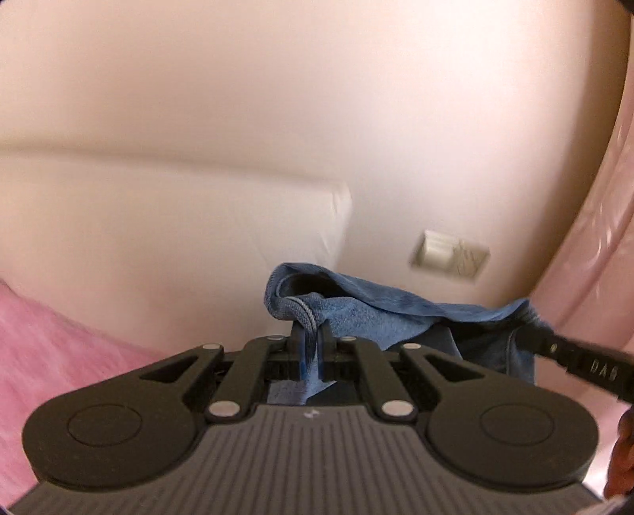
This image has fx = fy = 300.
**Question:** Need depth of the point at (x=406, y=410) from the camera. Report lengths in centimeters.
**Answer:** 6.0

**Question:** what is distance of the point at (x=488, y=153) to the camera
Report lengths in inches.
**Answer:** 18.0

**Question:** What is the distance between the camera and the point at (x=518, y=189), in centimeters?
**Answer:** 48.8

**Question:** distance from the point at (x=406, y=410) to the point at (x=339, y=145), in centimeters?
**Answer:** 47.0

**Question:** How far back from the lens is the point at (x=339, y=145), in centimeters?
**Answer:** 47.3

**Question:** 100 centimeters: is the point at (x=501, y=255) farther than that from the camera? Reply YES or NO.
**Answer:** NO

